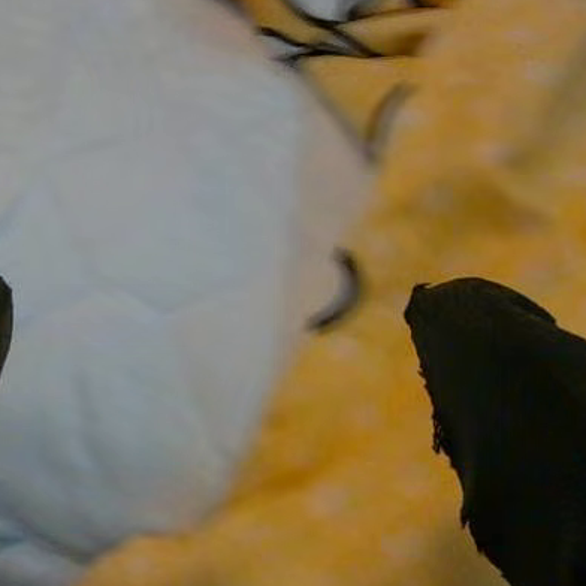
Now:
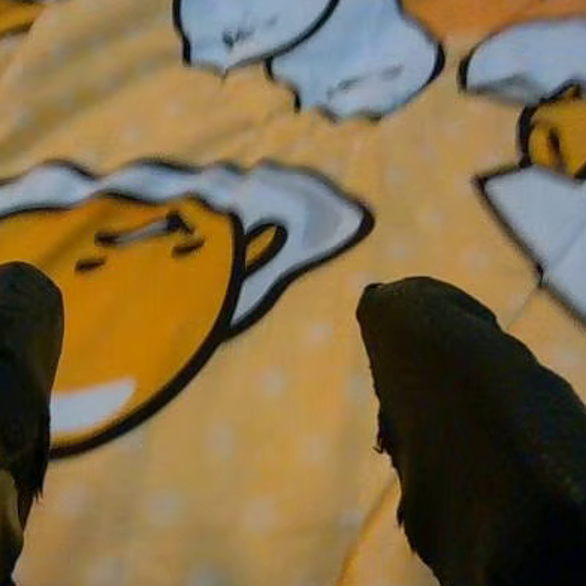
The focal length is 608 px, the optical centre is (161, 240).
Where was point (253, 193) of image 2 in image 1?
hidden
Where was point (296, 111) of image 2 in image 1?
hidden
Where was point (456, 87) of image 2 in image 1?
out of view
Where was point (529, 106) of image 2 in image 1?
out of view
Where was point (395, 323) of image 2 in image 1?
on the gripper
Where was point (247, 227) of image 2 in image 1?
hidden
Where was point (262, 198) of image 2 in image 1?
hidden
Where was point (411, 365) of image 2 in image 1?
on the gripper
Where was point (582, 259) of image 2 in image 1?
out of view
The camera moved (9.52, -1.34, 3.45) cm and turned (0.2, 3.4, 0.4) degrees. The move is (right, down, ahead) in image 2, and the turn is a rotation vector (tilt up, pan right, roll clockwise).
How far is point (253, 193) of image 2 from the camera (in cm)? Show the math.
Match in image 1: hidden, so can't triangulate
Depth by eye ≈ 26.0 cm
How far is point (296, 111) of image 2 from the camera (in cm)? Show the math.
Match in image 1: hidden, so can't triangulate
Depth by eye ≈ 30.4 cm
